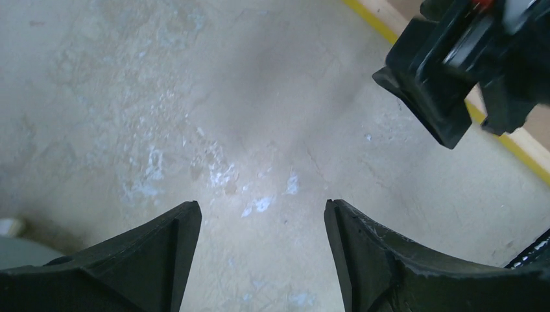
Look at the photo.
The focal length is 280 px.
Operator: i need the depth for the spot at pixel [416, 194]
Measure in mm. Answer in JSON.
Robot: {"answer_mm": 287}
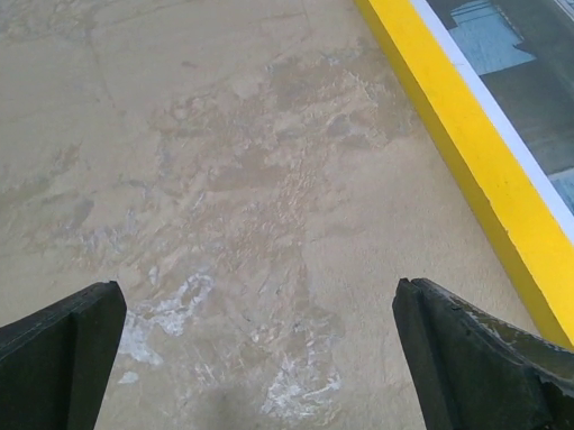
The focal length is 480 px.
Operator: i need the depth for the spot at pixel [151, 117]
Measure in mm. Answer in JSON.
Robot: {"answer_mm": 277}
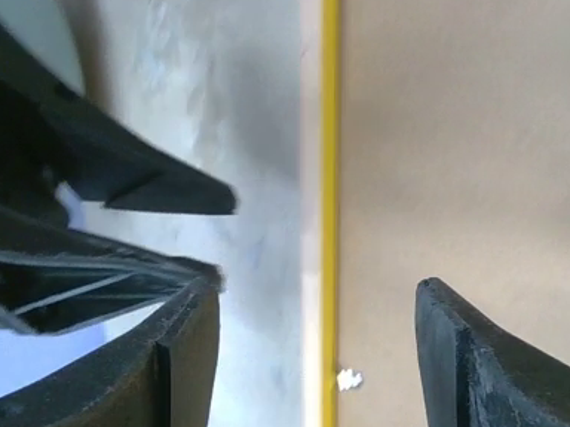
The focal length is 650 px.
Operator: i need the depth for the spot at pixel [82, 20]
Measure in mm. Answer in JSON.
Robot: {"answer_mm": 511}
